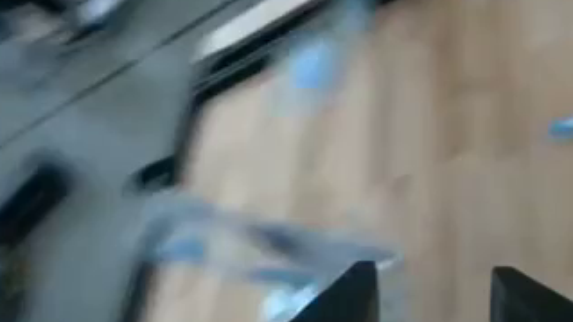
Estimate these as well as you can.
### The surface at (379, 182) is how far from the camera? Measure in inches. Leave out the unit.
22

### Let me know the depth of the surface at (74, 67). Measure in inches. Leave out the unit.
179

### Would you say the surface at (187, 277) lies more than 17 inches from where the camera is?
yes

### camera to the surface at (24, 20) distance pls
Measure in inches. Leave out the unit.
176

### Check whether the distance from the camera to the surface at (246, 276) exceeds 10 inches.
yes

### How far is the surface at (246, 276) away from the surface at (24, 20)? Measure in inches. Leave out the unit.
178

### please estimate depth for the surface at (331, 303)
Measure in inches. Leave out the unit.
3

